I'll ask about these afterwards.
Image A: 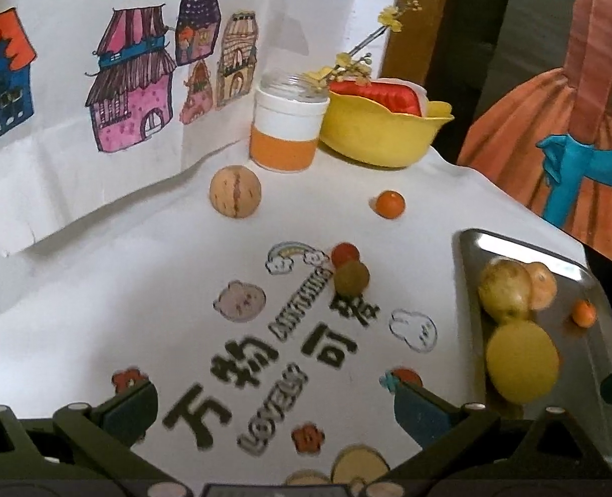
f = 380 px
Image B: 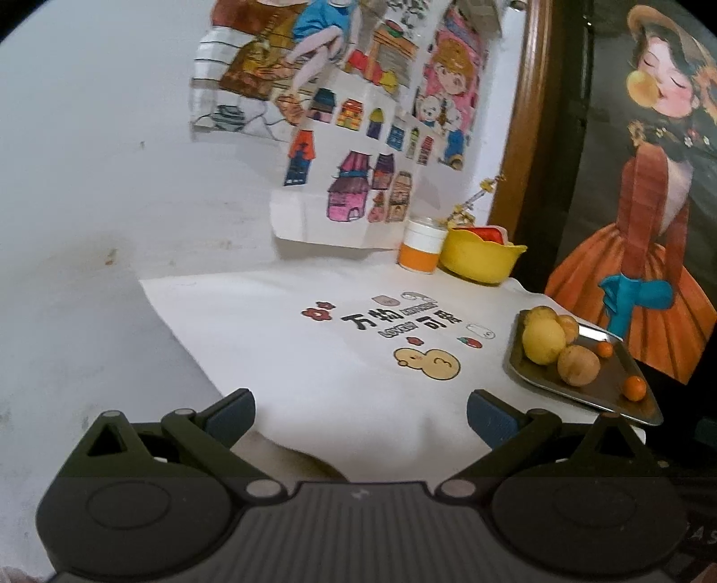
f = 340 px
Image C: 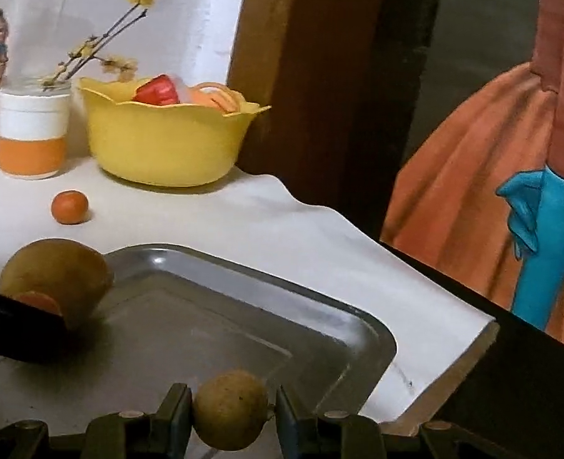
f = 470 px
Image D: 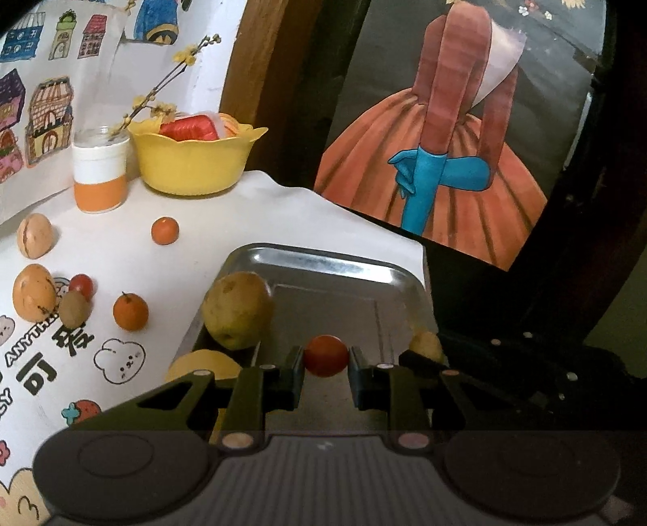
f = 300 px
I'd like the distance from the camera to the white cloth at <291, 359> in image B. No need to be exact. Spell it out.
two hundred fifty-five millimetres
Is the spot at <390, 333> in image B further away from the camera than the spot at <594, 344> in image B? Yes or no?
no
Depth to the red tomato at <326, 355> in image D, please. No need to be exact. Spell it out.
one hundred thirty-four millimetres
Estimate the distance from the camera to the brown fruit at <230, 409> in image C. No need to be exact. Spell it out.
one hundred twenty millimetres
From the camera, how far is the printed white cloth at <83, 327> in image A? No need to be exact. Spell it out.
two hundred seven millimetres
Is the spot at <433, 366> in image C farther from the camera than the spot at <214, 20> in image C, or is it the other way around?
the spot at <214, 20> in image C
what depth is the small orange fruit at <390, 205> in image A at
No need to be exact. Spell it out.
three hundred eighty-seven millimetres
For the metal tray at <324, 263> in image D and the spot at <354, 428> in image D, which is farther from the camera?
the metal tray at <324, 263> in image D
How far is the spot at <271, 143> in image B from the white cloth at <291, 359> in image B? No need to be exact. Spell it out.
two hundred seventy-three millimetres
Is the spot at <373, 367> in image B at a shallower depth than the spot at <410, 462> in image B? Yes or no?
no
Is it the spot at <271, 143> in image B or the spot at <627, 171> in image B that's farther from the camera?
the spot at <627, 171> in image B
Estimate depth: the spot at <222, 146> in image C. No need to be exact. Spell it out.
four hundred seventy-four millimetres
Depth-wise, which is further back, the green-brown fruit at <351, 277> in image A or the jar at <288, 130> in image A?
the jar
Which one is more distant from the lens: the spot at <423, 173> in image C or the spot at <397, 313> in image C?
the spot at <423, 173> in image C
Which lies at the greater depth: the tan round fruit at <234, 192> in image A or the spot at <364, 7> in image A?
the spot at <364, 7> in image A
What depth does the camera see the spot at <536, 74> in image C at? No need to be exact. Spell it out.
five hundred fifty millimetres
